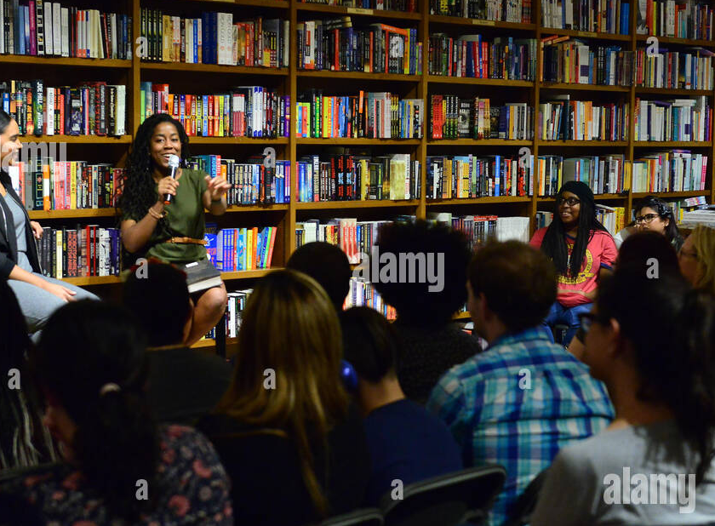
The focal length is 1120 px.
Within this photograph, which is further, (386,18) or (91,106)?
(386,18)

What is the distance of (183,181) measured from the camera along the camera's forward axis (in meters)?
5.64

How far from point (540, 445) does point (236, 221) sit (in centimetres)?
406

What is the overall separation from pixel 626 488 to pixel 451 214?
5409 millimetres

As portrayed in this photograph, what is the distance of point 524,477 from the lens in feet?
8.44

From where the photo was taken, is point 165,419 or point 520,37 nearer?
point 165,419

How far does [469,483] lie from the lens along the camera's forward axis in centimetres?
230

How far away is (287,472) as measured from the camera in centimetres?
214

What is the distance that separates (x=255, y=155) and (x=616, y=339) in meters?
4.55

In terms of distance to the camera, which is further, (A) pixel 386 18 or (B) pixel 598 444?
(A) pixel 386 18

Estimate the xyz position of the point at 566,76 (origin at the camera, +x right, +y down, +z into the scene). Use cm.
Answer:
(141, -126, 759)

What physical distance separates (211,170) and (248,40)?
0.73m

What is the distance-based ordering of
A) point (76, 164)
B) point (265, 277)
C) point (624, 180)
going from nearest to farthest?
point (265, 277)
point (76, 164)
point (624, 180)

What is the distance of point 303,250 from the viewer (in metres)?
3.82

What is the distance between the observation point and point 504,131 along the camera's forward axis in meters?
7.37

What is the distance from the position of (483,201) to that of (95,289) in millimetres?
2611

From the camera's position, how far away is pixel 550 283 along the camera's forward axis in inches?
111

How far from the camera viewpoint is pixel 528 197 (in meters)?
7.51

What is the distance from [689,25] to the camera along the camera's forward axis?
8.35 m

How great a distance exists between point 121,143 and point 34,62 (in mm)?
593

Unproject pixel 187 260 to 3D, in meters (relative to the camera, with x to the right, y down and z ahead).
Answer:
(-0.85, -0.01, 5.66)

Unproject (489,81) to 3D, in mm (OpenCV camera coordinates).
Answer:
(834, -1150, 7140)

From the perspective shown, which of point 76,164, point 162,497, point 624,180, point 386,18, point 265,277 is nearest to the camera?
point 162,497
